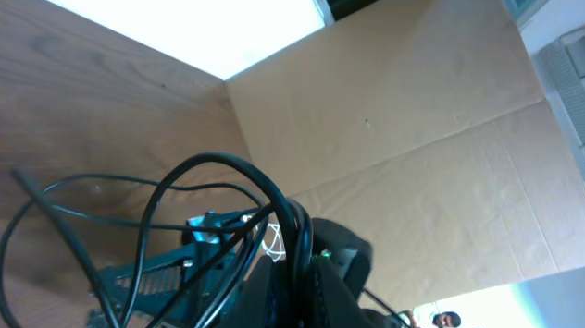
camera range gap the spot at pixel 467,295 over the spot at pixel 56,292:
444 millimeters
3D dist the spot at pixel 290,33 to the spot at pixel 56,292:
748 millimeters
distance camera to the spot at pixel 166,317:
208 millimeters
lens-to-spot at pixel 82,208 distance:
393 millimeters
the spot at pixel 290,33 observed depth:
826 millimeters
